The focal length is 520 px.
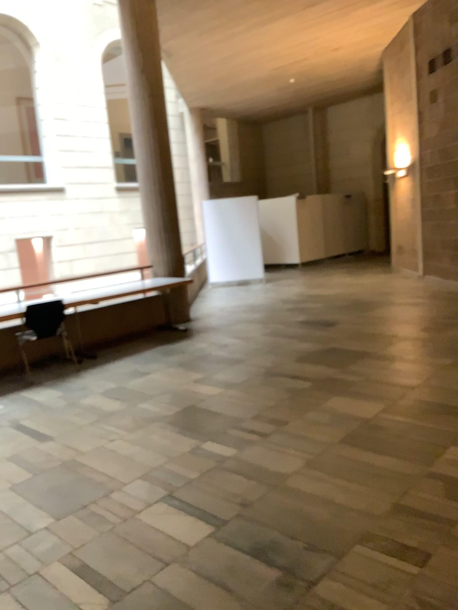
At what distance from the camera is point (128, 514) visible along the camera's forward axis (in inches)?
106

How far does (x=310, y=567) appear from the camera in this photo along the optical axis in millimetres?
2162

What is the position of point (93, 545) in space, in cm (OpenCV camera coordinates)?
(-65, 116, 245)

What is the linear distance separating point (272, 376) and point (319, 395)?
67 cm

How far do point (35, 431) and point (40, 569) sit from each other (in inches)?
69.0

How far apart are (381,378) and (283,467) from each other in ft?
5.53

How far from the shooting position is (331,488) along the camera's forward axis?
109 inches

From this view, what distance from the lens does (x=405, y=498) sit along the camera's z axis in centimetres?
261

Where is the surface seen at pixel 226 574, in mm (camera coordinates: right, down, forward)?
(-14, 1142, 2168)

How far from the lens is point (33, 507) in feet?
9.36

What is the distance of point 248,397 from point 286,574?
2159mm

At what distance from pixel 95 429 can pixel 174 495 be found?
1.27m

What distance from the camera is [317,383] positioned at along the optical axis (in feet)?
14.5

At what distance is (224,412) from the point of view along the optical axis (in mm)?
3998

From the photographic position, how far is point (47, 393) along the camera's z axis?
15.9 feet

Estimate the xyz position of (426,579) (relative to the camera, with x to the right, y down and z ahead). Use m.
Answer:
(0.78, 1.10, 2.05)

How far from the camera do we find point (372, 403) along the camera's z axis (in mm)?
3904
